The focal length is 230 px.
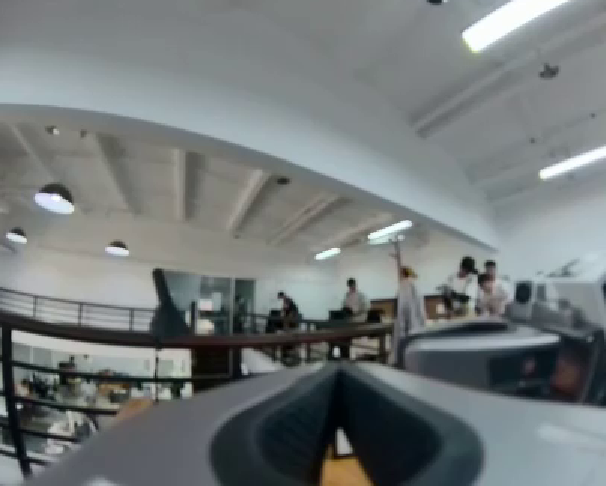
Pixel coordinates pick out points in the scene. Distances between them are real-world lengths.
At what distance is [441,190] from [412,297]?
200.6cm

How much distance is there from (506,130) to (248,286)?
289.61 inches

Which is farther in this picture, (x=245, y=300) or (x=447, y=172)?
(x=245, y=300)

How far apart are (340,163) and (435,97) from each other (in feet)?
6.27

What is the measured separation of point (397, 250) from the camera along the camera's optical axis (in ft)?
5.47

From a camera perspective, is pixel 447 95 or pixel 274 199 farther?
pixel 274 199

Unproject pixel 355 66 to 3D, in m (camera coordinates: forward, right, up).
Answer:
(2.187, 0.546, 2.040)

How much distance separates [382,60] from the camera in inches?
80.56

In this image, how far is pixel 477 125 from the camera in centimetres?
249.9

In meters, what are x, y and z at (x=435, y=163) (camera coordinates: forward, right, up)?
(2.774, 1.842, 1.157)

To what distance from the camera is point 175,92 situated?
127.9 cm

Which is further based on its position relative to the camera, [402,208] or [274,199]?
[274,199]

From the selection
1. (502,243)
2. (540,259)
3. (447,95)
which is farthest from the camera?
(502,243)

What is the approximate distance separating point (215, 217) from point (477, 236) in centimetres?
637.8

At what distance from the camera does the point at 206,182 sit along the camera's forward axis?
4.75 metres

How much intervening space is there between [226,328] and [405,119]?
23.293 feet

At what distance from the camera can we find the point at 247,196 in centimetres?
490.2

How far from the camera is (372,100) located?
7.751 ft

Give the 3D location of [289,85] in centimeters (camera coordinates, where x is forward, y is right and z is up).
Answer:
(177.6, -15.0, 138.5)

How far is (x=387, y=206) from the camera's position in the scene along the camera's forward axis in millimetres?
2191

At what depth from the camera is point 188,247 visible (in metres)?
6.30

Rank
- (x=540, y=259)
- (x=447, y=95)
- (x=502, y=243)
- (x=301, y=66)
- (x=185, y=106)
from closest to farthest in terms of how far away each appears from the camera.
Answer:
1. (x=185, y=106)
2. (x=301, y=66)
3. (x=447, y=95)
4. (x=540, y=259)
5. (x=502, y=243)

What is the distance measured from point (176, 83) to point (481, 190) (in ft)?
16.59
